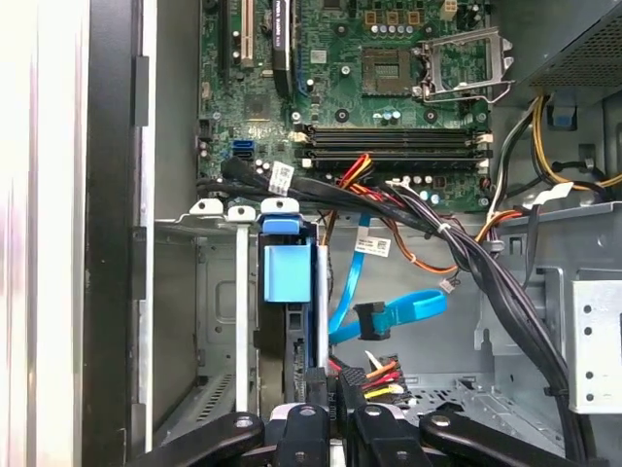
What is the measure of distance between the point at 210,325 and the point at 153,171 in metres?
0.190

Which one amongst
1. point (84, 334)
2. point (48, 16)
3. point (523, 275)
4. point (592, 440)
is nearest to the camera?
point (84, 334)

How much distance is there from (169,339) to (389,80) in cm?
26.7

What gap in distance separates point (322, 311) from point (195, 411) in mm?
119

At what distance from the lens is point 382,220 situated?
28.1 centimetres

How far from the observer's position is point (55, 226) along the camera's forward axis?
1.107ft

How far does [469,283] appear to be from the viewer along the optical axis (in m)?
0.334

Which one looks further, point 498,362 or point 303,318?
point 498,362

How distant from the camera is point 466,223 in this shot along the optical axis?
331mm

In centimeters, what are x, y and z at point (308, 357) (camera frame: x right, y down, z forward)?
(0.0, 5.8, 18.5)

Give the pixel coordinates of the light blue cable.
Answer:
(398,309)

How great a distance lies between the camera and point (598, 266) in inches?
8.08

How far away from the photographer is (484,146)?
32.7 centimetres

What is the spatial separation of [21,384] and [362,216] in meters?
0.326

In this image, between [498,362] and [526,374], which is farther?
[498,362]

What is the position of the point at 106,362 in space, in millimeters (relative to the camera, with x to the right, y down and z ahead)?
(-85, 52, 160)

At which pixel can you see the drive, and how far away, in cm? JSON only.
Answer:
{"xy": [287, 262], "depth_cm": 17.9}

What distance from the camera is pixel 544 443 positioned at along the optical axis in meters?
0.224

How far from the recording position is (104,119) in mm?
164
